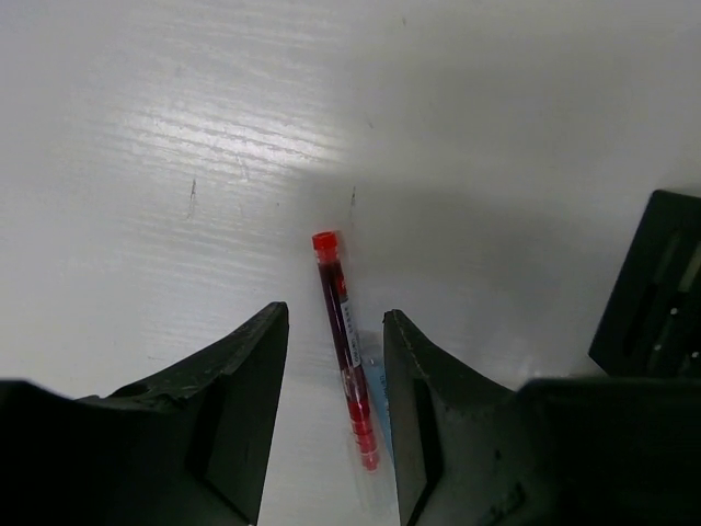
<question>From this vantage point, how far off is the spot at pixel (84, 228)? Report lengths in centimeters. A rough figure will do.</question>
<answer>Close to 18 cm.</answer>
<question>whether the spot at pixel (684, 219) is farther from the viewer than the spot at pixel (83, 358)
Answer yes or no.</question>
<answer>No.</answer>
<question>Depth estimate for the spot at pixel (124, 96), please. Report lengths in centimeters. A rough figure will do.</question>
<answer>The depth is 16 cm.</answer>
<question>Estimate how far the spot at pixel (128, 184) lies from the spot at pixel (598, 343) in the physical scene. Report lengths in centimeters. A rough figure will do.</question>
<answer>Around 21 cm, point to point.</answer>
